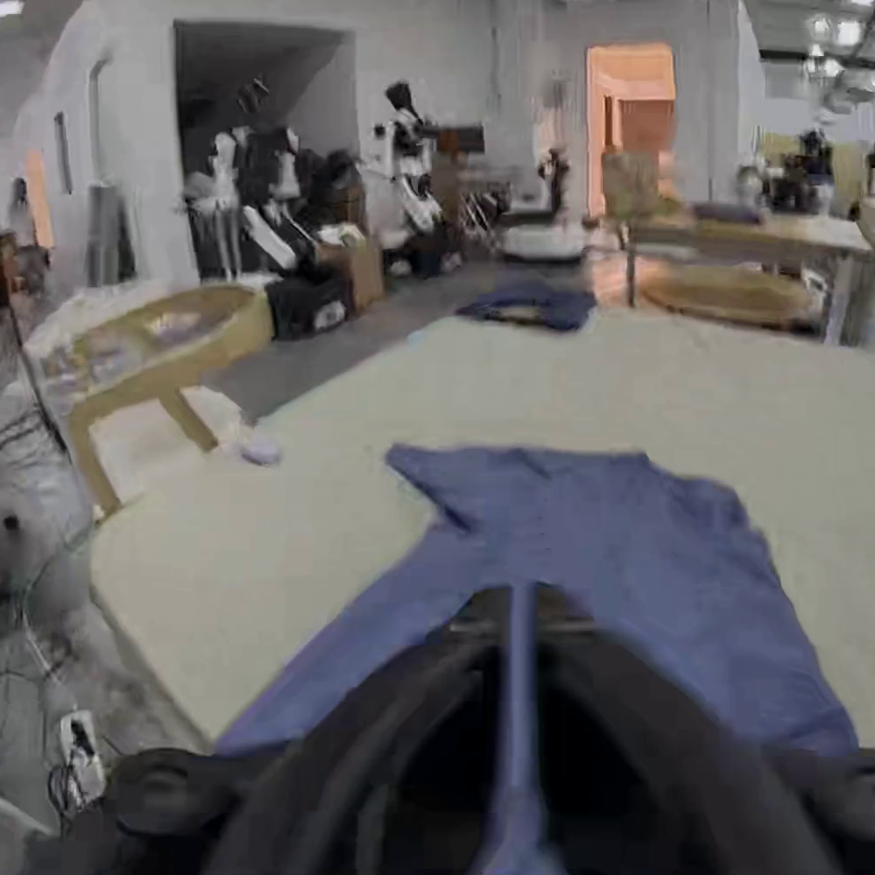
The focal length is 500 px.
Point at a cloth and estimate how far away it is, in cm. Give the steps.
Position in the image: (529, 301)
Edges: (480, 296), (590, 311)
Size in pixels = √((590 − 480)² + (311 − 296)²) = 111 px
Real size ≈ 25.1 cm
Distance = focal length × real size / size in pixels = 500 × 25.1 / 111 = 113.1 cm
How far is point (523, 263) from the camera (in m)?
4.091
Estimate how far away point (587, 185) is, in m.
6.295
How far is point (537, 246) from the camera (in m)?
3.903
